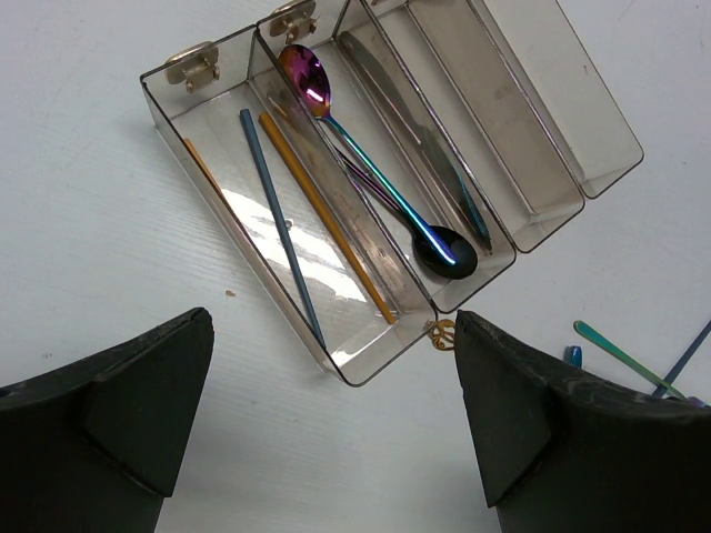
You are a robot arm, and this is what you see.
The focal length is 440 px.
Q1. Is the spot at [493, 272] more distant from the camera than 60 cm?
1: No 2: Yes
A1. 1

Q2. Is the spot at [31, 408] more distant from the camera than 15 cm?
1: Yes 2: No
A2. 2

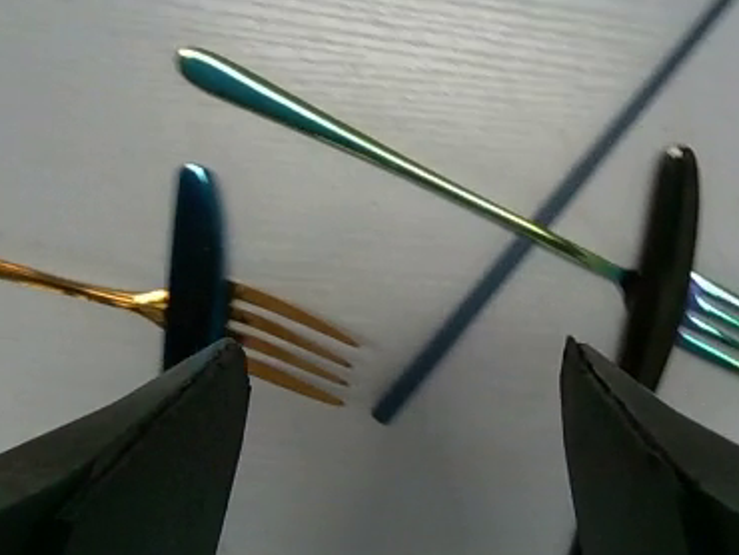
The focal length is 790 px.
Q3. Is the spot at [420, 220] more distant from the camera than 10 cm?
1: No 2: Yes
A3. 2

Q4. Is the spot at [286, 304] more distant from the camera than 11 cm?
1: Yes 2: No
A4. 1

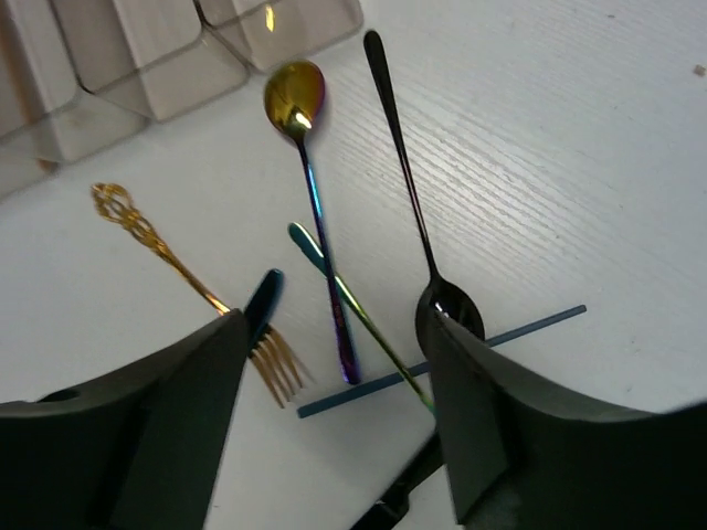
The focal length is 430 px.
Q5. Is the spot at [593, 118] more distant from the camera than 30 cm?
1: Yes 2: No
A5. 2

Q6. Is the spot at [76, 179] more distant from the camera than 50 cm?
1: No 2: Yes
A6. 1

